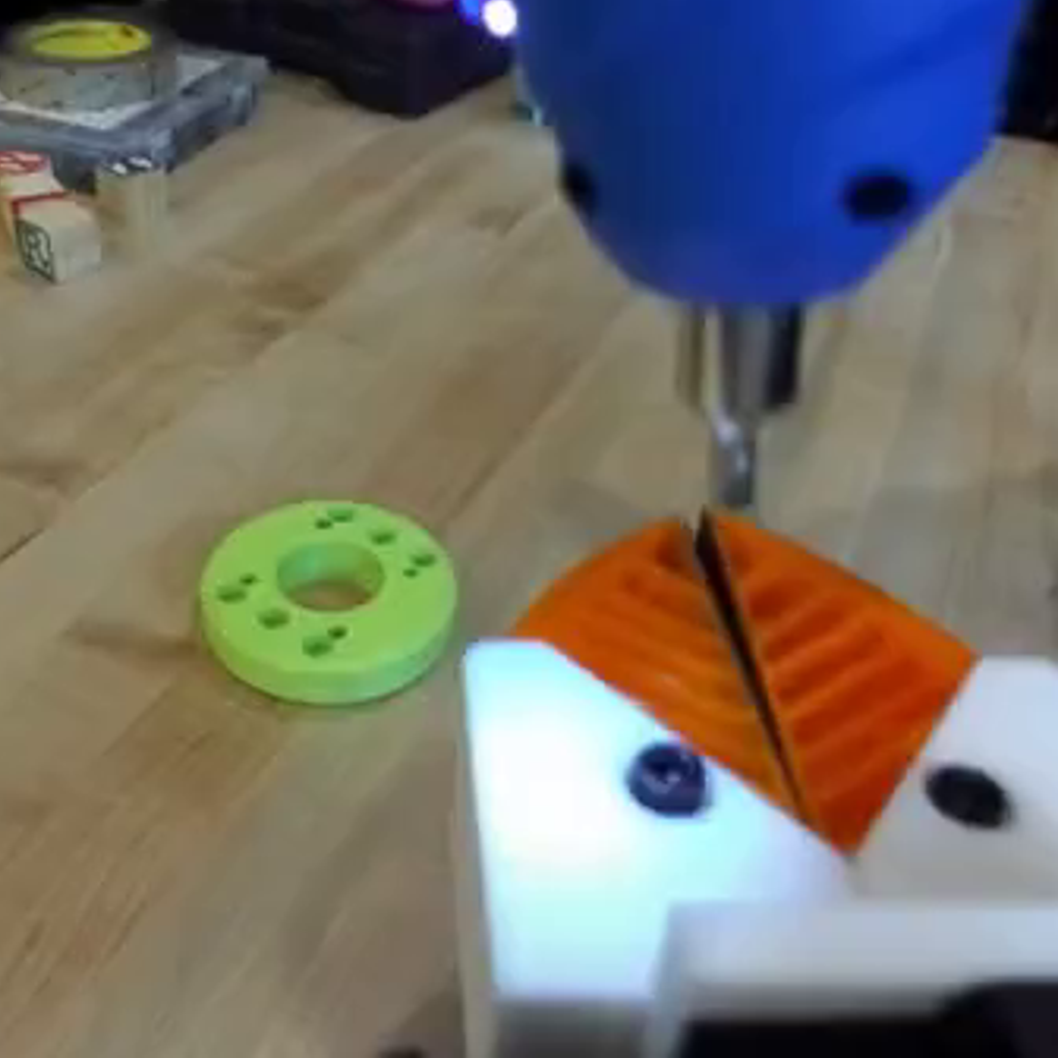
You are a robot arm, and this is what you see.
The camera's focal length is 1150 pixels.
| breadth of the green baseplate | 8.6 centimetres |
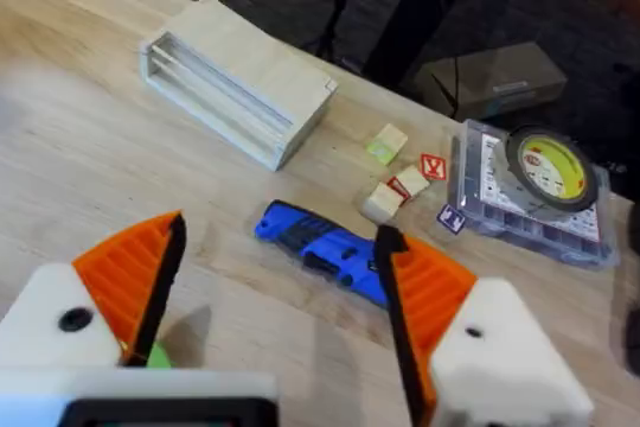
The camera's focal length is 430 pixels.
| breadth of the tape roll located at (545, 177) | 10.6 centimetres |
